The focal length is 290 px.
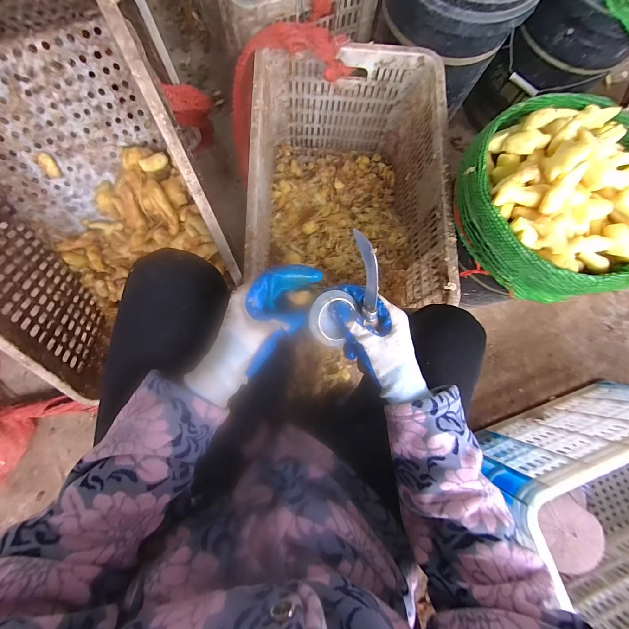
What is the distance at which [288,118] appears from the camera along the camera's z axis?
0.698 meters

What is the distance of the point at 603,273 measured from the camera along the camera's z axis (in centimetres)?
42.0

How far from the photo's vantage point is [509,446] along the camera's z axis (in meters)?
0.620

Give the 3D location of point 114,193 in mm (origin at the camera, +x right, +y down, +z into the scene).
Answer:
(-379, -229, 549)

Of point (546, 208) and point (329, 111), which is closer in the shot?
point (546, 208)

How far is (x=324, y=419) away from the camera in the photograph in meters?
0.715

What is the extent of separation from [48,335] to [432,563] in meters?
0.634

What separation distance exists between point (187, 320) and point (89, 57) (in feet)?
1.539

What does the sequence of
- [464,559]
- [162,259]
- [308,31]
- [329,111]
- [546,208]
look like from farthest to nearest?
[329,111] > [308,31] > [546,208] > [162,259] > [464,559]

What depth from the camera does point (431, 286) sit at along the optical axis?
0.556 metres

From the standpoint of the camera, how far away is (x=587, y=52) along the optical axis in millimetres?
586

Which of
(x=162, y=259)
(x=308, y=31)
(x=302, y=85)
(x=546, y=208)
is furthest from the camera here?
(x=302, y=85)

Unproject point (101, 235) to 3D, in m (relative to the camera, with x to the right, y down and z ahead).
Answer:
(-0.438, -0.162, 0.597)

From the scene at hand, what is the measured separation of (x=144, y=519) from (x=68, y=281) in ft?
1.741

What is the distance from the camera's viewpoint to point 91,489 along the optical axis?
9.93 inches

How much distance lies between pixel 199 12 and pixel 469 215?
98.9 centimetres

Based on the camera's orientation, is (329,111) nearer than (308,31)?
No

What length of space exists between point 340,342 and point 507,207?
33.1cm

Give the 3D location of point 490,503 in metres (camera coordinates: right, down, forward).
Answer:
(0.177, 0.190, 0.291)

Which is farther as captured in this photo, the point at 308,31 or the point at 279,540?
the point at 308,31

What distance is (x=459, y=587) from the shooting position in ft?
0.860

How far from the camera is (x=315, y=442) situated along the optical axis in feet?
1.307

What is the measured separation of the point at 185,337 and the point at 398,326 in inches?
9.62
